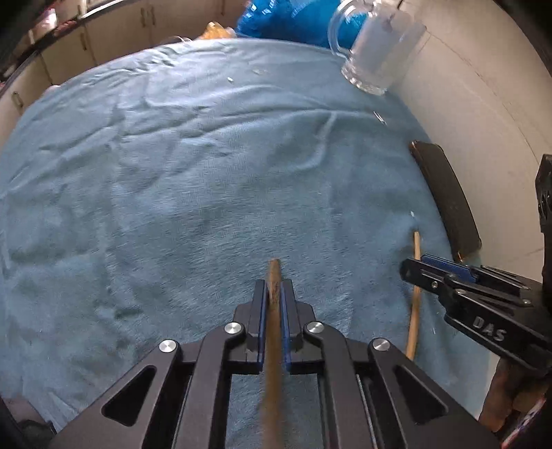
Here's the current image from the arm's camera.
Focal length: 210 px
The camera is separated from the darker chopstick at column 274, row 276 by 13.0 cm.
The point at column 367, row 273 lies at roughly 14.6 cm from the camera.
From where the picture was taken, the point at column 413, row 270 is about 13.1 cm away.
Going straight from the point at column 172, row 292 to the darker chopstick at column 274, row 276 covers 6.5 cm.
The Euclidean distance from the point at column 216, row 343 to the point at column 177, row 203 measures 10.0 cm.
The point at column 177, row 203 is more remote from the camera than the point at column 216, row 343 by 6.6 cm.
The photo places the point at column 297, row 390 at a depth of 11.0 cm.
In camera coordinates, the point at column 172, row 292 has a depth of 11.6 cm.
